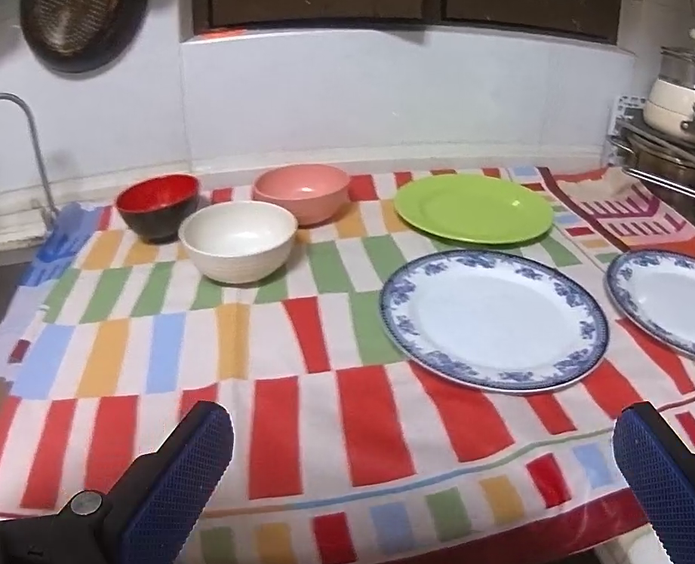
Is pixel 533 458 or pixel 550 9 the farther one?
pixel 550 9

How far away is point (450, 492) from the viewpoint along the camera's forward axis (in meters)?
0.281

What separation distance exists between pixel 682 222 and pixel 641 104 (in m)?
0.252

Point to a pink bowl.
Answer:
[302, 194]

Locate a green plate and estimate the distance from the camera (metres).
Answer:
[474,209], 0.634 metres

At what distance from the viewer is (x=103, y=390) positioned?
14.57 inches

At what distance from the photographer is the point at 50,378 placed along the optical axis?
0.377 meters

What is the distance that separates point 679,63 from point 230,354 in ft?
2.479

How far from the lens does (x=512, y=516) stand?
0.262m

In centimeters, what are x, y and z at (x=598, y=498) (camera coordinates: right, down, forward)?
(16.2, 14.9, 25.5)

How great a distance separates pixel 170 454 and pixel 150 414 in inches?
11.75

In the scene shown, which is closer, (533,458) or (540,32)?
(533,458)

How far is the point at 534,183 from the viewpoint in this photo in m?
0.706

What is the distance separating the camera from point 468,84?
672 millimetres

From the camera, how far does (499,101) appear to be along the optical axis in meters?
0.690

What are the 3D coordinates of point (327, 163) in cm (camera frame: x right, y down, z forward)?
(-3.4, -18.0, 70.3)

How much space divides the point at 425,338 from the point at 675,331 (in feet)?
0.872

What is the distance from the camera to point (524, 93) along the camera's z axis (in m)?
0.685

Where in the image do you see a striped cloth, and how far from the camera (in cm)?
(342, 411), 34.9 cm

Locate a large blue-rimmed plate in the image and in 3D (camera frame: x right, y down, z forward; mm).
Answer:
(494, 320), at (139, 38, 428)

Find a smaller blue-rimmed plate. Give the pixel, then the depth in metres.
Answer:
[689, 305], 0.426 metres

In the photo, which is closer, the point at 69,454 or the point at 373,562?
the point at 373,562

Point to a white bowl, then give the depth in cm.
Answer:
[238, 241], 54.4 cm
